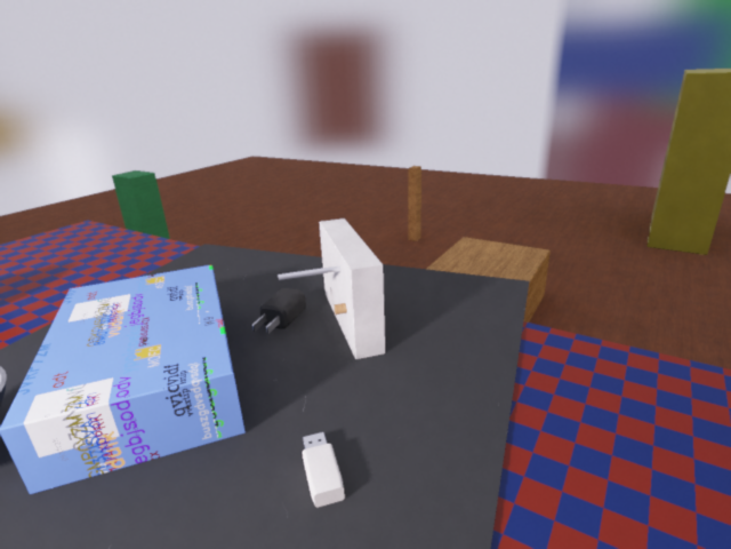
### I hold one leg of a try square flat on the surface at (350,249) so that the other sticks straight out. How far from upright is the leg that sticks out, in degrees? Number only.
0

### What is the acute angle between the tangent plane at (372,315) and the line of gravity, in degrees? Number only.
0

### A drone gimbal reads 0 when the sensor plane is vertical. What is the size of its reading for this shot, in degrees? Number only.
24

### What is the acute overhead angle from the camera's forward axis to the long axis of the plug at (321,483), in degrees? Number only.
15

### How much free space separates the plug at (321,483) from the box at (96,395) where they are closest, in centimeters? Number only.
3.9

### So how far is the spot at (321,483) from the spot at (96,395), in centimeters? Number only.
12.8

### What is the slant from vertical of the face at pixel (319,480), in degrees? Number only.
89

